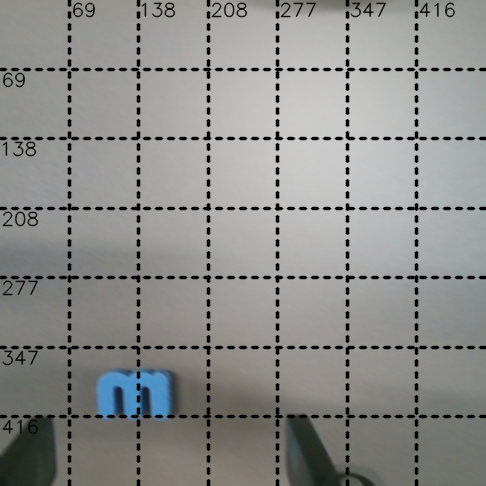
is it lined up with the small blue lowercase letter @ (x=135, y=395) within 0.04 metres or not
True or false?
true
